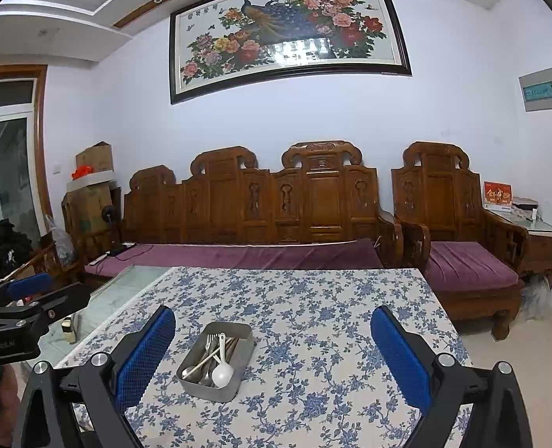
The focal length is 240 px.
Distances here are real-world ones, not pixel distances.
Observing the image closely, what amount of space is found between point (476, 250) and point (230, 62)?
2089 millimetres

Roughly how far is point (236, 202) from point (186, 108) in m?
0.88

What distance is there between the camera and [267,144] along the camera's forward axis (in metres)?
1.61

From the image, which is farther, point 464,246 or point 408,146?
point 408,146

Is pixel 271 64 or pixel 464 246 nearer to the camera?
pixel 464 246

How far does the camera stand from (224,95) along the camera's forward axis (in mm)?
1579

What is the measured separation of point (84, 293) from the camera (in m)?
0.13

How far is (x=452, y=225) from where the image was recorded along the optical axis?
1307 mm

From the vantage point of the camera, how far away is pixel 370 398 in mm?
352

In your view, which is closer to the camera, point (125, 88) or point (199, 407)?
point (199, 407)

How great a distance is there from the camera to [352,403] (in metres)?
0.35

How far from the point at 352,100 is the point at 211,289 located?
1413mm

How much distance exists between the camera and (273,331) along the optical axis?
23.62 inches

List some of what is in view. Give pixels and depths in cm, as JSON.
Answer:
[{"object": "tin", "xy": [231, 387], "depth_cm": 38.5}]

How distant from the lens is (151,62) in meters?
1.61

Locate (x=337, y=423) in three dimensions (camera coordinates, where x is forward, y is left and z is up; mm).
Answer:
(311, -113, -351)

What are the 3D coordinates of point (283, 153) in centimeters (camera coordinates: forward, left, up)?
(158.0, -5.3, 47.5)

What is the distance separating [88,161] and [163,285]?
70.86 inches
